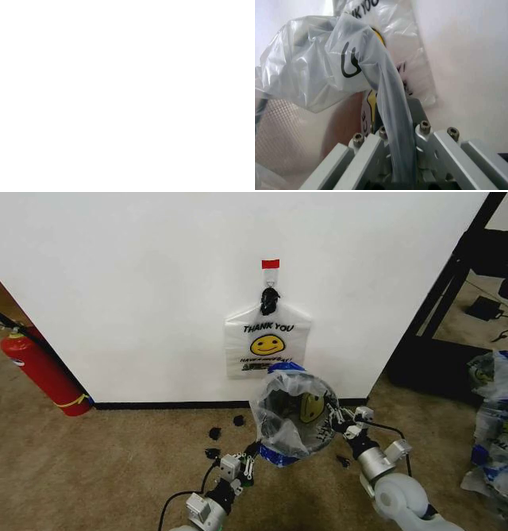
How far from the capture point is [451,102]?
1.214 ft

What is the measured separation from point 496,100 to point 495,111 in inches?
1.09

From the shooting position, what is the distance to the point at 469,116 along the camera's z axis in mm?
368

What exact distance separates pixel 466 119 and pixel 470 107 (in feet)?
0.108

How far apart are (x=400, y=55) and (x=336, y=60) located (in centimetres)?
26.6

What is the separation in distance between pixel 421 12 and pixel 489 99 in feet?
0.808

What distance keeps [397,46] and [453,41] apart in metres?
0.137

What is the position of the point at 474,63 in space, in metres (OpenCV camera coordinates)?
(0.230, -0.060, 0.311)

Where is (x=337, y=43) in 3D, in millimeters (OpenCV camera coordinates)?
(-35, -32, 105)

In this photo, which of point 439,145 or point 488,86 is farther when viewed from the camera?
point 488,86

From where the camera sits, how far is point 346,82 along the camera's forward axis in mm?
115

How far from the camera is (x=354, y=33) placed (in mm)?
103

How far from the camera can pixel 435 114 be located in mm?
405

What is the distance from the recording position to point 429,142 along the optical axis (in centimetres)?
8.7

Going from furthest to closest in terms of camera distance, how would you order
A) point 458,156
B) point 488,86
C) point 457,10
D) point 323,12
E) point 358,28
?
point 323,12, point 488,86, point 457,10, point 358,28, point 458,156

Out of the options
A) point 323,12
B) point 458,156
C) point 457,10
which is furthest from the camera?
point 323,12

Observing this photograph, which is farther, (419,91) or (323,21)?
(419,91)

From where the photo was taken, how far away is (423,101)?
39.0 centimetres

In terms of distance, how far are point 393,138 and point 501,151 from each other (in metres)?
0.466

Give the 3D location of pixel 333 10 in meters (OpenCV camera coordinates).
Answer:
(-0.132, -0.183, 0.362)

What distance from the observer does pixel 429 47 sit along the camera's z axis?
334 mm

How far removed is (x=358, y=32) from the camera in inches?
4.03

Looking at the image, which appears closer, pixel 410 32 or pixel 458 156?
pixel 458 156
